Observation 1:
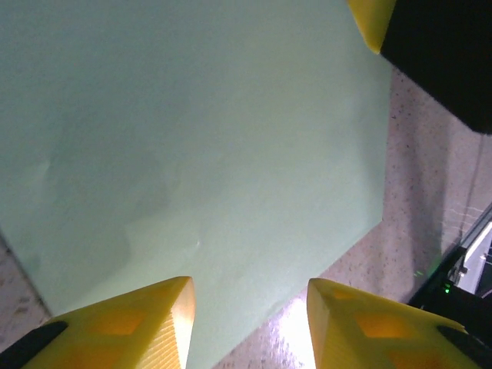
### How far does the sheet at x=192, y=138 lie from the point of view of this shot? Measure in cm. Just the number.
10.3

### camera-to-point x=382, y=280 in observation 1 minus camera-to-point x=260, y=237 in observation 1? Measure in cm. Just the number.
12.0

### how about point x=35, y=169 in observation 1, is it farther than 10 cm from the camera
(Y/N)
N

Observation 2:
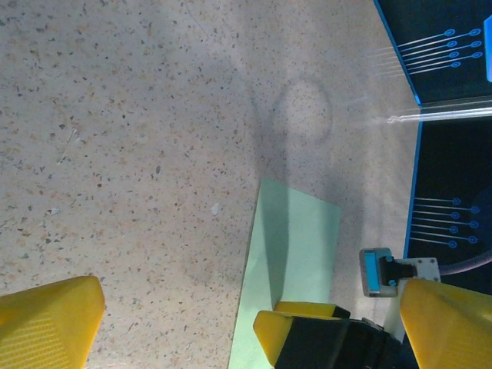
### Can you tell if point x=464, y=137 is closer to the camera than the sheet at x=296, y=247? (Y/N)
N

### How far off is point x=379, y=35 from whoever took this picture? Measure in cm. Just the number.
53.6

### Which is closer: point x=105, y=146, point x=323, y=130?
point x=105, y=146

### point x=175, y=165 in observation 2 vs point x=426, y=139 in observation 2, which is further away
point x=426, y=139 in observation 2

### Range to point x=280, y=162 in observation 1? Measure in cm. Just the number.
13.4

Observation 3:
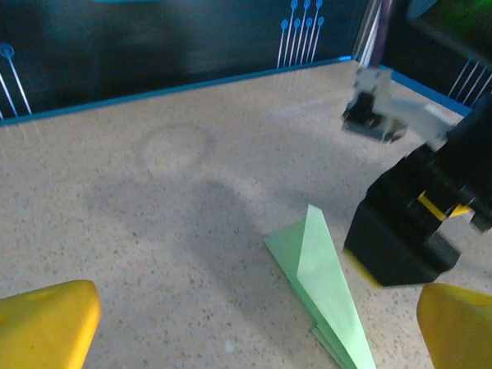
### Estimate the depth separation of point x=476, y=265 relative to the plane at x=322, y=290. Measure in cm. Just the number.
6.0

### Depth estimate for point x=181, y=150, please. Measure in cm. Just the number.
45.7

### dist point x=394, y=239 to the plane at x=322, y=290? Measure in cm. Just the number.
13.3

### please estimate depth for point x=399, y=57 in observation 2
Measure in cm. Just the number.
66.4

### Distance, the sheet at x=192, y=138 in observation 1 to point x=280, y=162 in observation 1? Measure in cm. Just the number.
4.7

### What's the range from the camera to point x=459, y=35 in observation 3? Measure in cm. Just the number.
14.9

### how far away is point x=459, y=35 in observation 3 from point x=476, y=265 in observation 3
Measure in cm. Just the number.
31.3

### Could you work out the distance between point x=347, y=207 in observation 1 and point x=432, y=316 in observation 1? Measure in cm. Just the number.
11.9

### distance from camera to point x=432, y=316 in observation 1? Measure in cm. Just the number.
6.8

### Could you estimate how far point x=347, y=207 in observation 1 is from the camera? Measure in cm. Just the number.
18.5

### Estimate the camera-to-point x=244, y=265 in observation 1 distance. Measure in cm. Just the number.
13.8

